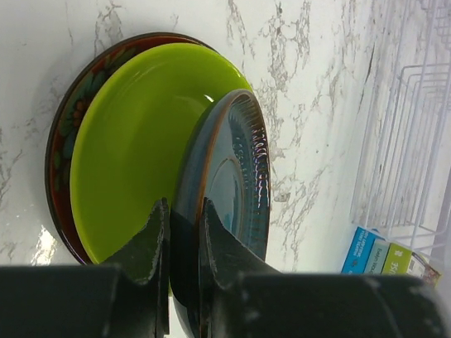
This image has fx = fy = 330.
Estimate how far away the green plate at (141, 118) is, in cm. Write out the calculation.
Actual size ~ 12.2 cm
Edge pixels: (77, 228), (204, 47)
Size in the image = sqrt((204 - 77)**2 + (228 - 47)**2) = 221 px
Depth = focal length * actual size / size in the image = 330 * 12.2 / 221 = 18.2 cm
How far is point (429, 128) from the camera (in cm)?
59.2
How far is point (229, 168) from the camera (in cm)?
20.4
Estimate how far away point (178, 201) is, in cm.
12.1
